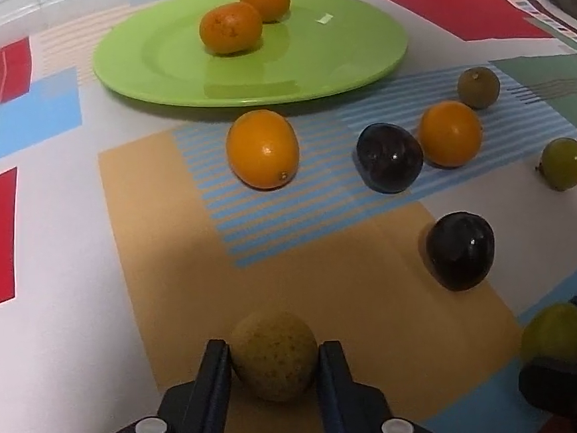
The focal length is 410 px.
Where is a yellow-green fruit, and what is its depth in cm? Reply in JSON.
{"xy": [272, 345], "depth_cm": 10.7}
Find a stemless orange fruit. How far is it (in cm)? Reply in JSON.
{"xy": [261, 138], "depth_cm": 16.1}
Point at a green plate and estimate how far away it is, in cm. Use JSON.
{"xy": [335, 42], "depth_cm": 26.3}
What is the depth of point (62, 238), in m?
0.163
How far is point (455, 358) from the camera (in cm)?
12.6
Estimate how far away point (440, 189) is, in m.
0.177
